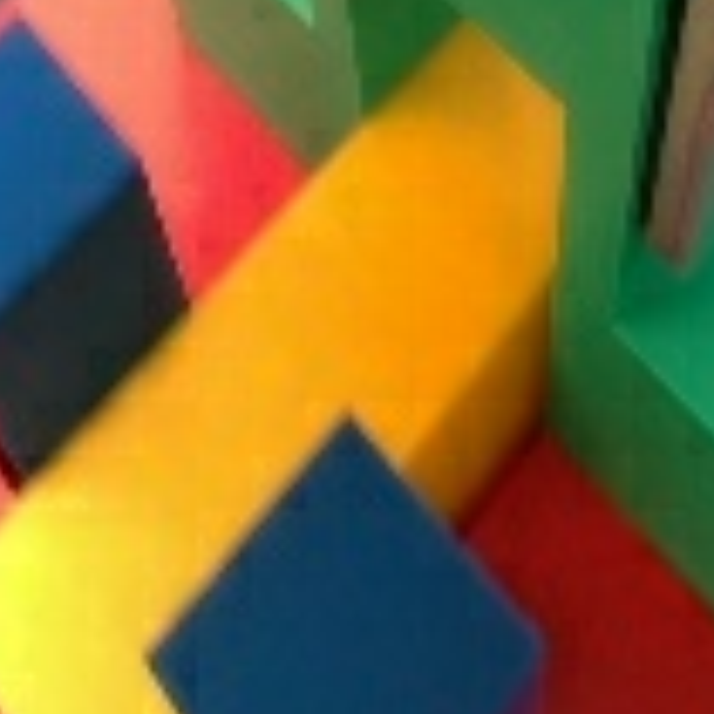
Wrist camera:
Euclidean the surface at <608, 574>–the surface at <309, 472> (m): 0.068
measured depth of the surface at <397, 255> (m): 0.157
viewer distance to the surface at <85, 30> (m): 0.223
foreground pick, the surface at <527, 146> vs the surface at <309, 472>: surface at <309, 472>
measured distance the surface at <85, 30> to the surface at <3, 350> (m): 0.099
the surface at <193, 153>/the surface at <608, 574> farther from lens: surface at <193, 153>
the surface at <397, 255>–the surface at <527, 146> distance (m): 0.025
